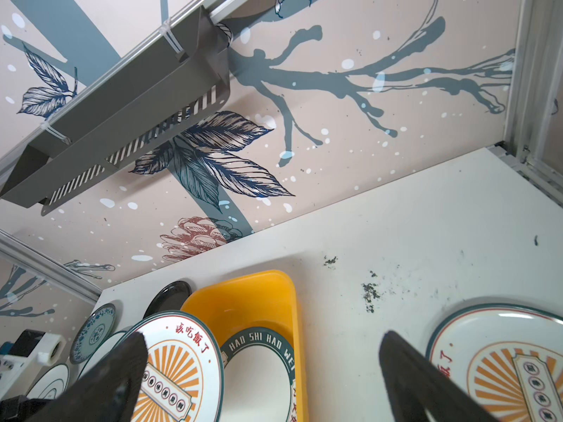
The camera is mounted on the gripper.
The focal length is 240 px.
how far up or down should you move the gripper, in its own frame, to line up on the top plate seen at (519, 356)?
Down: 17.1 cm
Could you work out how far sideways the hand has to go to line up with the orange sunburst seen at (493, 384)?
Right: 25.5 cm
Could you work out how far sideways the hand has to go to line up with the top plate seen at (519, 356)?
Right: 28.8 cm
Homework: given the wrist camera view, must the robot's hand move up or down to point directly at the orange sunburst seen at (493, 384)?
Down
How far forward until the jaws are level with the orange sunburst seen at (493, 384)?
Approx. 9.3 cm
